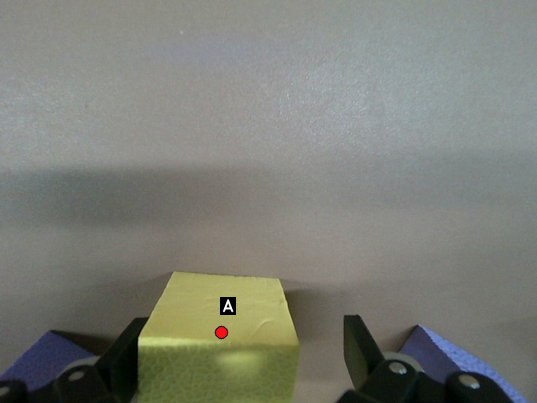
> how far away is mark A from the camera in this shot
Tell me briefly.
Around 125 mm.
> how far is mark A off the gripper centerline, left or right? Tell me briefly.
From here, 9 mm left.
